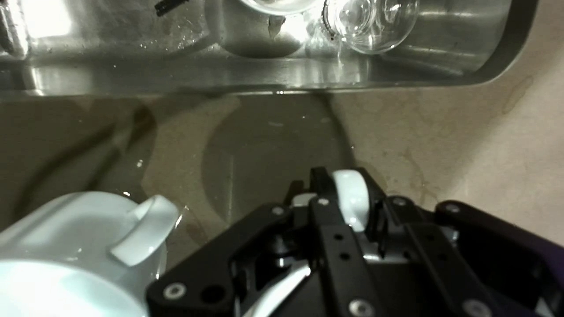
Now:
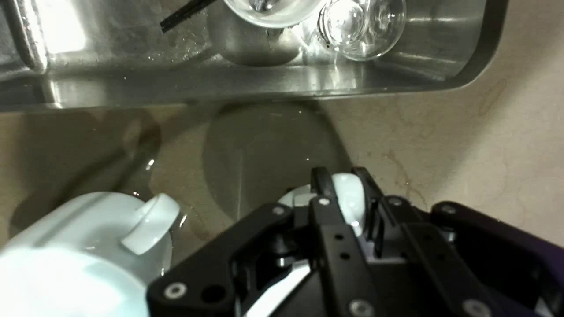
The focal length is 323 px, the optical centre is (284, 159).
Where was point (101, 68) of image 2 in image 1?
[88, 55]
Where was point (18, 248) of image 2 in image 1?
out of view
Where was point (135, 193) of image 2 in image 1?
[126, 193]
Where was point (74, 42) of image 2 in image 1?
[58, 26]
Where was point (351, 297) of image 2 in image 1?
on the gripper
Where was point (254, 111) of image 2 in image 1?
[261, 103]
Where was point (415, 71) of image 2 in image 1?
[429, 66]
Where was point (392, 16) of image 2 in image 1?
[400, 7]
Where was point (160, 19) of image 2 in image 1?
[154, 2]
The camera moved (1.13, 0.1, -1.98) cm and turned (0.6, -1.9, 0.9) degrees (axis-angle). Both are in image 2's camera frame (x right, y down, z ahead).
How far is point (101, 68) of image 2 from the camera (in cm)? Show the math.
Same point in image 1: (88, 55)
Lens distortion: small
With the camera's turn undone = (88, 55) rotated by (-0.6, 1.9, -0.9) degrees = (101, 64)
Disparity in y = 64 - 68 = -4 px, too small to triangulate
Estimated depth ~ 35.1 cm
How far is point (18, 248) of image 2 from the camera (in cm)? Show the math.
Same point in image 1: out of view, so can't triangulate
Estimated depth ~ 14.5 cm
